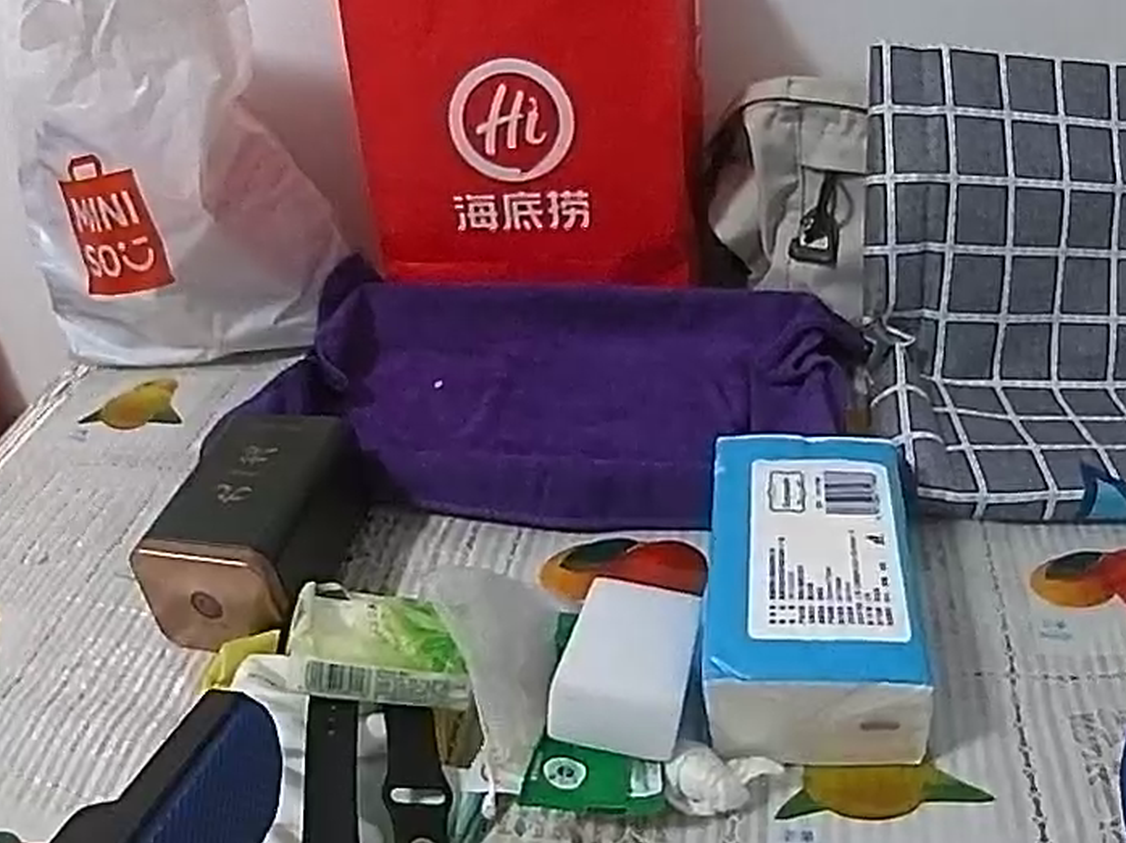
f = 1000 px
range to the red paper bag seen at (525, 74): 61.2 centimetres
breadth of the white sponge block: 5.2 centimetres
